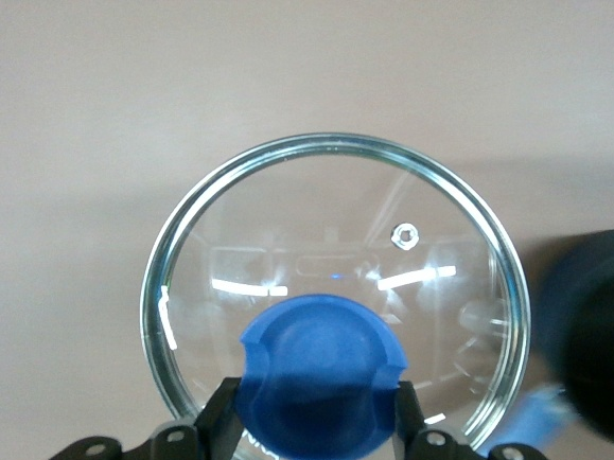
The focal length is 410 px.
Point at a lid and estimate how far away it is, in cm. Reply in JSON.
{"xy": [334, 313], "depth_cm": 14.0}
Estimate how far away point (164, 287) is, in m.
0.18
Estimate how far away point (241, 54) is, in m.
0.36
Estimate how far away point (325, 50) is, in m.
0.35
